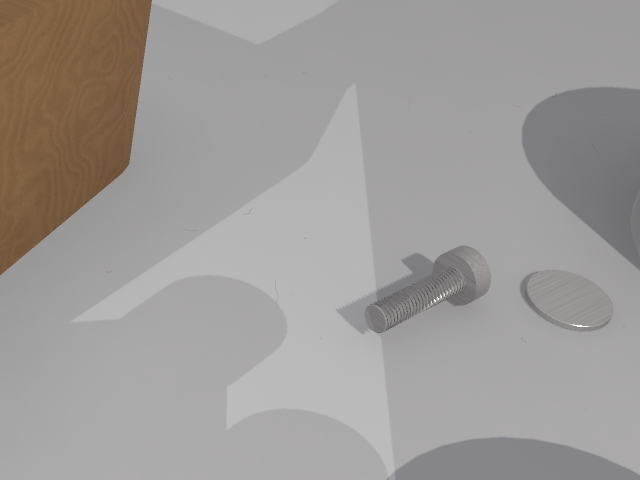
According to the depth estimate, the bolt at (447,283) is 350 millimetres from the camera.
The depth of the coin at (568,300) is 369 millimetres.
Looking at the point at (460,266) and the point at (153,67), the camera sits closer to the point at (460,266).
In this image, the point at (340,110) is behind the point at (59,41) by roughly 123 millimetres.
